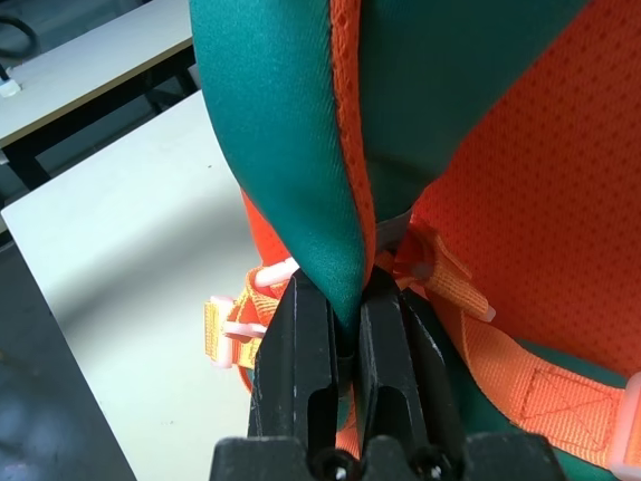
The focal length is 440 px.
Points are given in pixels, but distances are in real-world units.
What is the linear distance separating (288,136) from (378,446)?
0.178 feet

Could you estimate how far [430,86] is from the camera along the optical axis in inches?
3.22

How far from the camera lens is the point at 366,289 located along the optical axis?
101 mm

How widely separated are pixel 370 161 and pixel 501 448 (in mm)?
55

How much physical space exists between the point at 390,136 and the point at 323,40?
0.023m

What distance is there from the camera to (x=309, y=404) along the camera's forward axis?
0.075 m

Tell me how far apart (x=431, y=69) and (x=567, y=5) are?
0.028 meters

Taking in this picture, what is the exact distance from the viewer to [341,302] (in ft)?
0.321

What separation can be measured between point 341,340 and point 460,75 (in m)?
0.060

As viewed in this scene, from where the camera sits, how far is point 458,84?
0.274ft

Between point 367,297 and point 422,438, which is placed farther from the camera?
point 367,297

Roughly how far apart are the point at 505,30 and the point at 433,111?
0.017 meters

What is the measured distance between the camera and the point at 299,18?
0.070m

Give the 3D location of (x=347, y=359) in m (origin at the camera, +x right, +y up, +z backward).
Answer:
(0.006, -0.027, -0.098)

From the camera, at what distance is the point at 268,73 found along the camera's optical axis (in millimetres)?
77

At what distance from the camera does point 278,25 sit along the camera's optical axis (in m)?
0.072

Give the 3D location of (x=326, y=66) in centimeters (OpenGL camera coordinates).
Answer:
(0.1, 2.9, -7.3)

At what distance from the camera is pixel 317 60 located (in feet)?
0.238

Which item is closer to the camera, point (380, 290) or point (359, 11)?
point (359, 11)

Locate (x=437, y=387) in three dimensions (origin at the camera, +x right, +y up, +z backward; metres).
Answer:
(0.021, -0.026, -0.079)

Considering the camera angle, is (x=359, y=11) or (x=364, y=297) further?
(x=364, y=297)
